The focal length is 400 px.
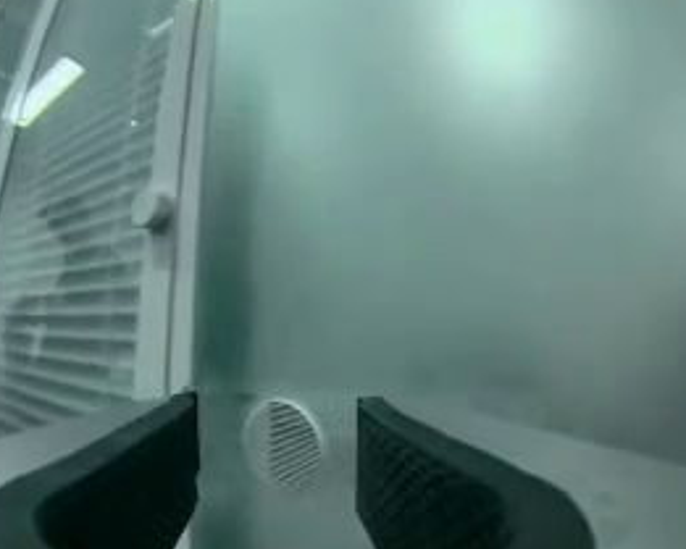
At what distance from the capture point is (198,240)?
238 mm

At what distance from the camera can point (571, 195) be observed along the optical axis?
171 millimetres

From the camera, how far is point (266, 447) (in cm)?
22.4

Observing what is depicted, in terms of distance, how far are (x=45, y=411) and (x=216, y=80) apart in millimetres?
349

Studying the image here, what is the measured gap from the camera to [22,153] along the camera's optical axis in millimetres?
429

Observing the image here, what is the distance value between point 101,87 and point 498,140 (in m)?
0.404

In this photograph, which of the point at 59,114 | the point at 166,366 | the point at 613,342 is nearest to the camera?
the point at 613,342

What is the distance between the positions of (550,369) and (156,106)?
0.332 meters

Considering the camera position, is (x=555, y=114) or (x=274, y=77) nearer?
(x=555, y=114)

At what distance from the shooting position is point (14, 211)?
0.411 meters

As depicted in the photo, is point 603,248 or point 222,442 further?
point 222,442

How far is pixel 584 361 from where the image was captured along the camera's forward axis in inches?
6.55

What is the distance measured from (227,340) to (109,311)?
4.61 inches

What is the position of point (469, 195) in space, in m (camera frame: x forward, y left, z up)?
(0.191, -0.062, 0.037)

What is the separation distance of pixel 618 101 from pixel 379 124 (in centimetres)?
12.2

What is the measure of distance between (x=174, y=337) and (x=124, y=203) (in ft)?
0.449

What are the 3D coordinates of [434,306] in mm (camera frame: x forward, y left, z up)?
(194, -44, -15)

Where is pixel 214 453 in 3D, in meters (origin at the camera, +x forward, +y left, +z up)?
(0.238, 0.077, -0.115)

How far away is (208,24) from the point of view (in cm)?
26.5

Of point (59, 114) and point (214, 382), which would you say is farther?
point (59, 114)

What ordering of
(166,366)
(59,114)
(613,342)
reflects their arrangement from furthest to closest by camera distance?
(59,114) → (166,366) → (613,342)

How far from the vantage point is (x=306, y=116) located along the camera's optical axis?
236 mm

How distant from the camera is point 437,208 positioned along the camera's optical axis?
19.7 centimetres
